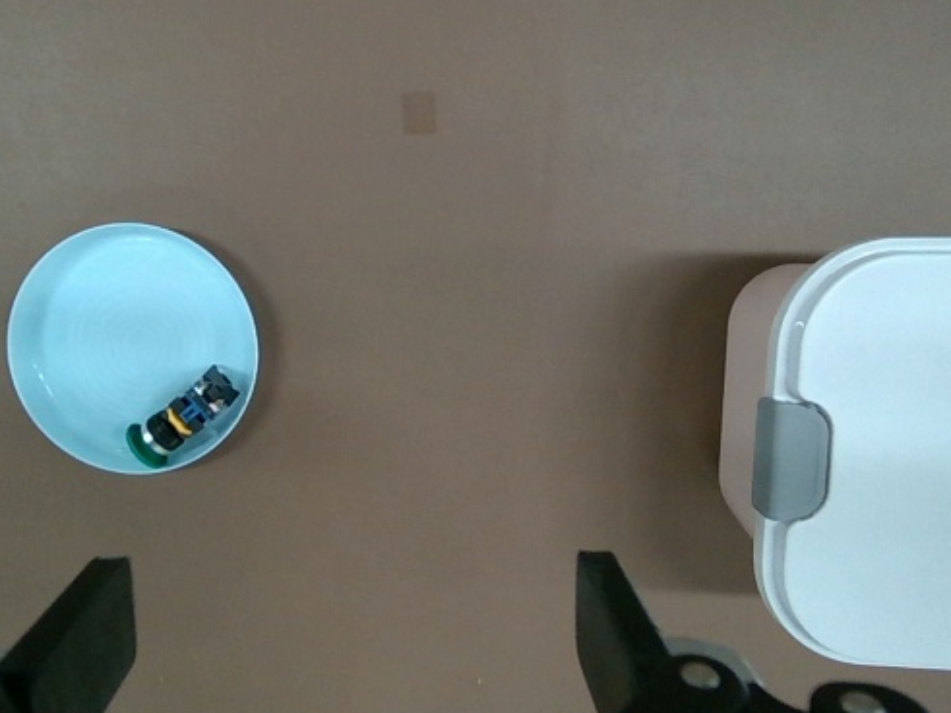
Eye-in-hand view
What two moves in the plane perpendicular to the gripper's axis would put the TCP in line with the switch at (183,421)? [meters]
left 0.148, down 0.066

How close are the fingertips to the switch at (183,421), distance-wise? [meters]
0.393

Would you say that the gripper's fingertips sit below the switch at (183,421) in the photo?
yes

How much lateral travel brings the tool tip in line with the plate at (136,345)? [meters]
left 0.193

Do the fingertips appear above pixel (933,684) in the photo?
yes

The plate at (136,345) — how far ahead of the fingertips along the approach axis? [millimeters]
396

